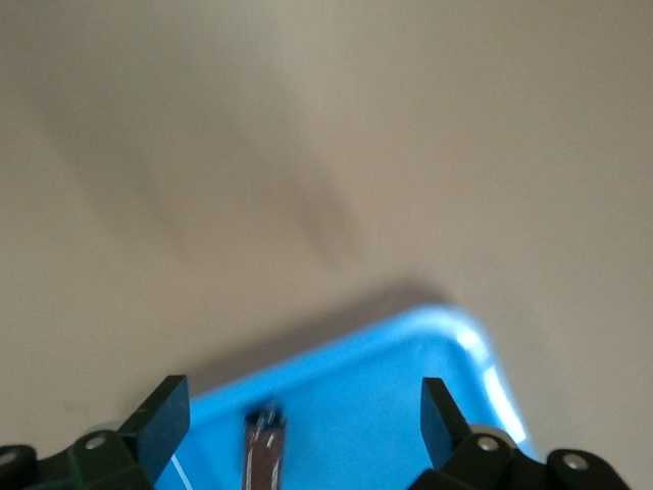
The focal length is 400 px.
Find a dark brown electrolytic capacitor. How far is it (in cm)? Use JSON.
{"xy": [263, 424], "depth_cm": 25.6}
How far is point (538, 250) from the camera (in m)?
0.258
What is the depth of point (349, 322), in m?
0.270
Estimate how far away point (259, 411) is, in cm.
26.8
